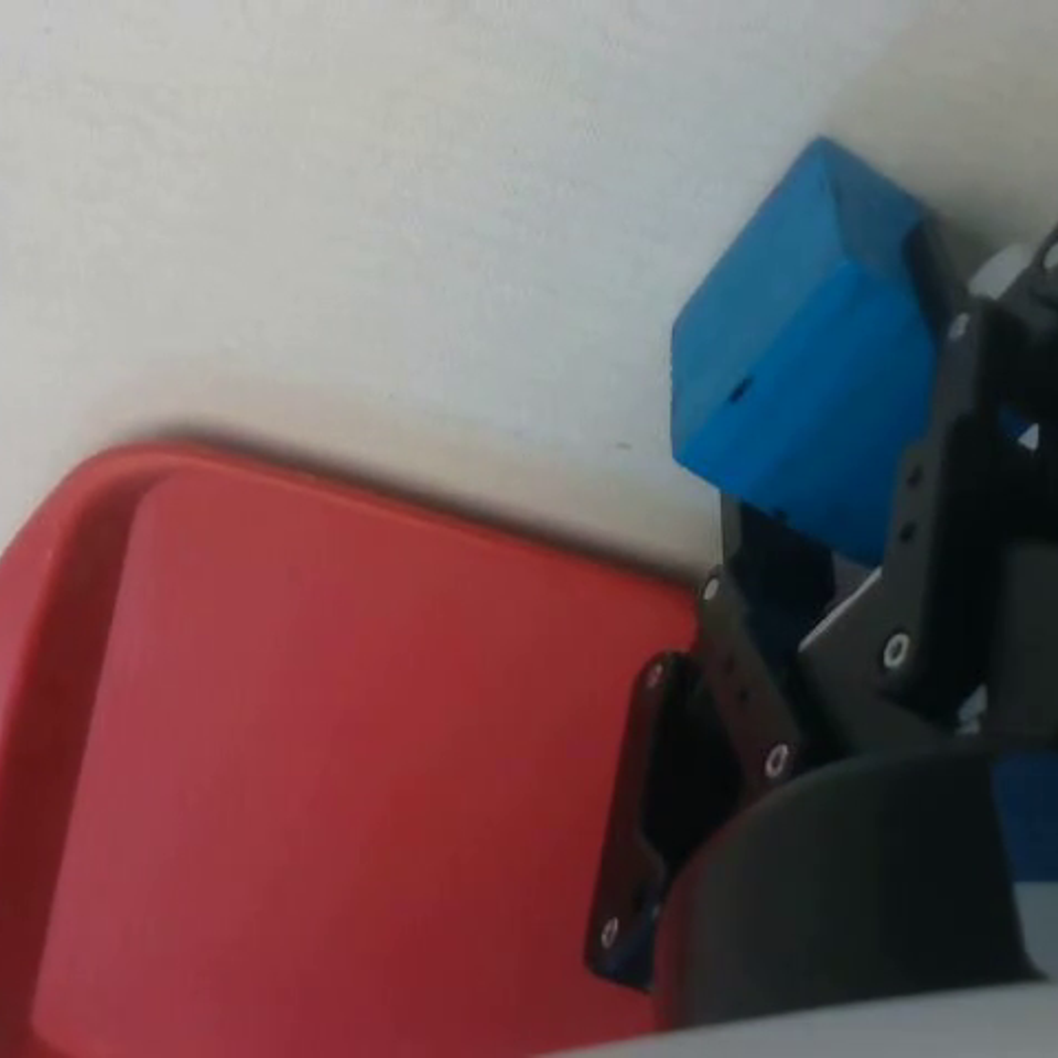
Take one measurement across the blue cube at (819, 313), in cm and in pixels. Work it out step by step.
Real size ≈ 6.6 cm
Edges: (756, 505), (868, 167)
Size in pixels = √((868 - 756)² + (505 - 167)²) = 356 px
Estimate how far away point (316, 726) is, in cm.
34.1
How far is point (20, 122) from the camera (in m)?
0.244
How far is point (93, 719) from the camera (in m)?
0.334
